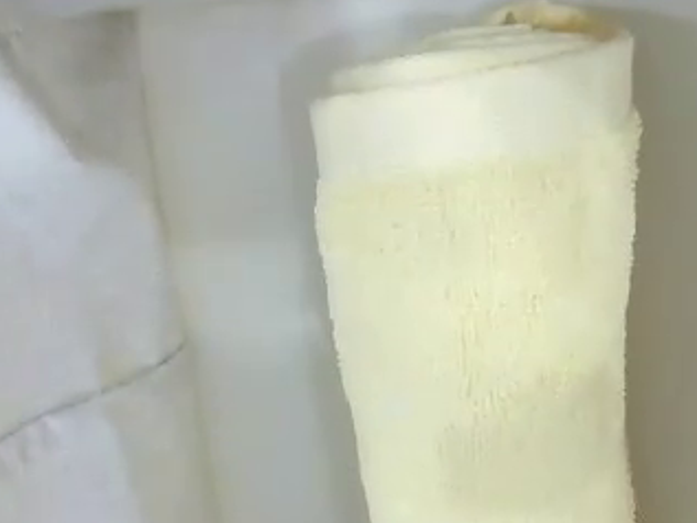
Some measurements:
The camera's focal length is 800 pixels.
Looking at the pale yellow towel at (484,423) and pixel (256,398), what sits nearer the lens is the pale yellow towel at (484,423).
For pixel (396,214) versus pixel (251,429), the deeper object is pixel (251,429).
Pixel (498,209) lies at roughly 16.3 cm from the camera.
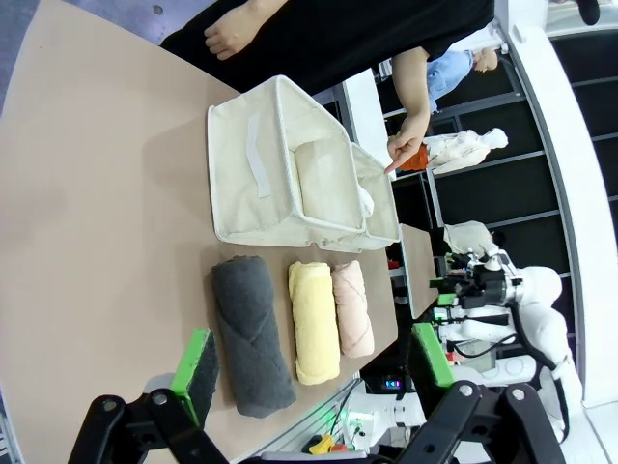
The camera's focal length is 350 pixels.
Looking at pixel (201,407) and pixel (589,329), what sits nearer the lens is pixel (201,407).
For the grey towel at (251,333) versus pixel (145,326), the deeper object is the grey towel at (251,333).
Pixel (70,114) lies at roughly 29.9 cm from the camera.
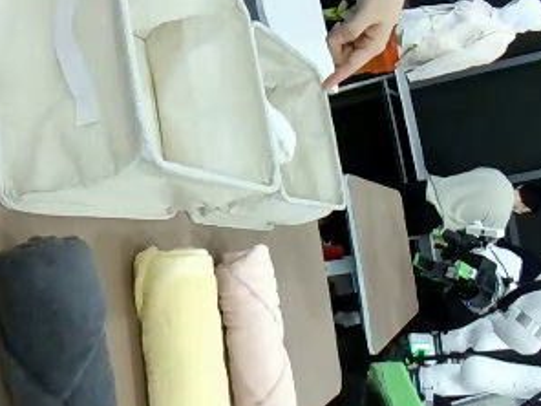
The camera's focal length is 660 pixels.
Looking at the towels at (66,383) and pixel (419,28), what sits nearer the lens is the towels at (66,383).
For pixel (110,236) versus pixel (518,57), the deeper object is pixel (518,57).
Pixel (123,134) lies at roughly 43.4 cm from the camera.
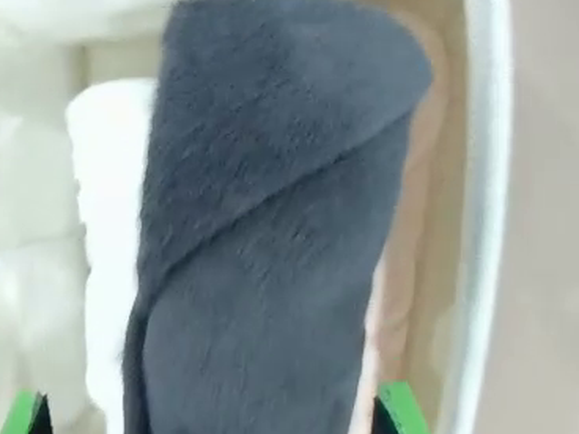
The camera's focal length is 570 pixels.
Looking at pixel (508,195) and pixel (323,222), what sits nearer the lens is pixel (323,222).
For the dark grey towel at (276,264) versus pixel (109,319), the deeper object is pixel (109,319).
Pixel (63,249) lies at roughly 29.1 cm from the camera.
